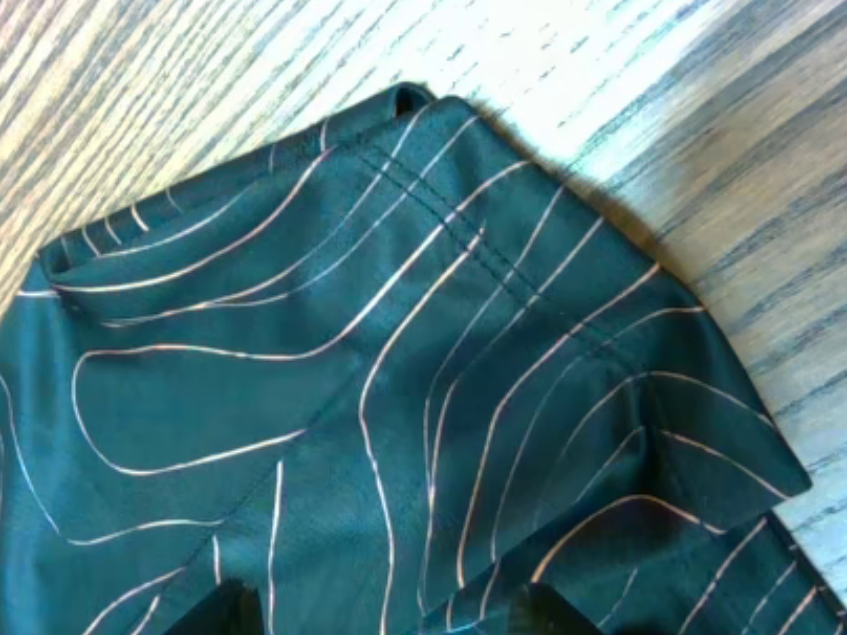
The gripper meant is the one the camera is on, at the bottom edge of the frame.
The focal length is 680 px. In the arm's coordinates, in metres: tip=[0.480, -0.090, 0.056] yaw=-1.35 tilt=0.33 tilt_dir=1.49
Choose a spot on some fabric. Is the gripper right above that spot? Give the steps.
Fabric: pixel (353, 390)
Where the gripper would land: (464, 454)
Offset right in the picture ≈ -0.025 m
Offset up in the picture ≈ 0.011 m
Picture right, in the arm's axes = (cos(yaw), sin(yaw)) = (cos(-1.35), sin(-1.35)) = (0.219, -0.976)
Picture up, in the arm's axes = (-sin(yaw), cos(yaw)) = (0.976, 0.219)
Move = offset right × picture right + offset up × picture up = -0.025 × (0.219, -0.976) + 0.011 × (0.976, 0.219) = (0.005, 0.027) m
New position = tip + move = (0.480, -0.090) + (0.005, 0.027) = (0.485, -0.063) m
Length of the move = √(0.005² + 0.027²) = 0.027 m
Lined up (within 0.02 m)? 0.027 ≥ 0.02, so no
